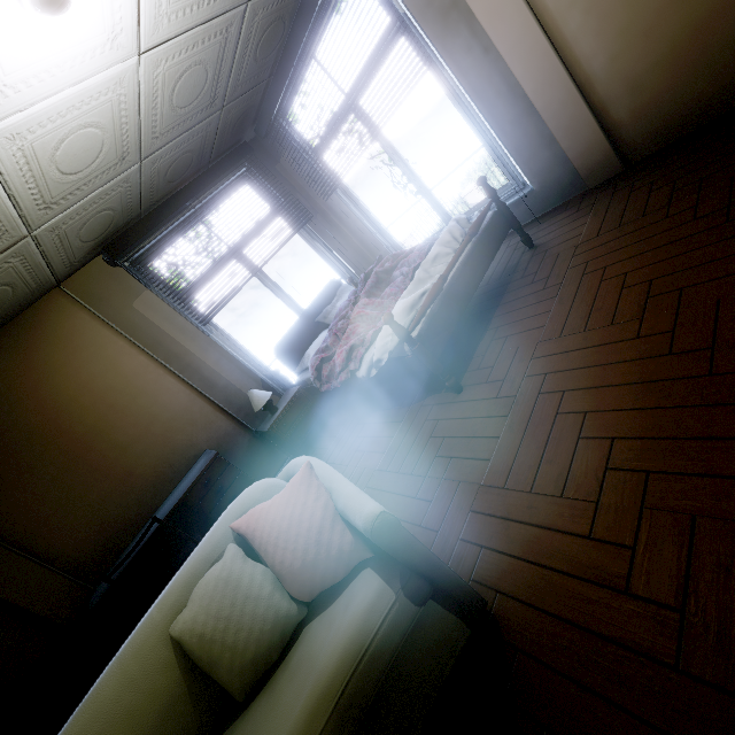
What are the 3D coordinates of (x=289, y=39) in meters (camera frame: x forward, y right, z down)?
(3.32, -0.70, -2.96)

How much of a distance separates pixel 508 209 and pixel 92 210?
342 cm

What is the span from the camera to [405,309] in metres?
2.67

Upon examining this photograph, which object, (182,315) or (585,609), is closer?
(585,609)

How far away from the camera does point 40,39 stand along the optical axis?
1631mm

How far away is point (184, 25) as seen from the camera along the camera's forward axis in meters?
2.27

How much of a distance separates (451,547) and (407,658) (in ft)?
1.93

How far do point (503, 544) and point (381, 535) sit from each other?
0.68m

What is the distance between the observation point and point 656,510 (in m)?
1.22

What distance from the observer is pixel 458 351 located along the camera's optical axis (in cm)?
297

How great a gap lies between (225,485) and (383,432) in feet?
4.97

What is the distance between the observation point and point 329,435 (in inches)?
150

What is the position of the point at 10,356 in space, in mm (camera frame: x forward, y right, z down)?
(3178, -3083, -94)

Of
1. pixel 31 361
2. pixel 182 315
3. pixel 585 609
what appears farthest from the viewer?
pixel 182 315

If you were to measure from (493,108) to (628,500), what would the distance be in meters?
3.26

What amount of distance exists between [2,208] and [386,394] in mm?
2919

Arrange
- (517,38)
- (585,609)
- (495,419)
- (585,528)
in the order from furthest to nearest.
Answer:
(517,38)
(495,419)
(585,528)
(585,609)

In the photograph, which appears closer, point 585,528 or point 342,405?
point 585,528

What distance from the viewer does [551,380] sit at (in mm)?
1979

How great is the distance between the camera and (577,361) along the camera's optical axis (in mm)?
1939

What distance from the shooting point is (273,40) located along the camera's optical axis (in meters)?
3.28

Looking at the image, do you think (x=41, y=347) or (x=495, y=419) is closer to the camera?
(x=495, y=419)

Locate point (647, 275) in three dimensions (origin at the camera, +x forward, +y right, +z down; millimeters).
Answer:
(1988, 1513, -500)
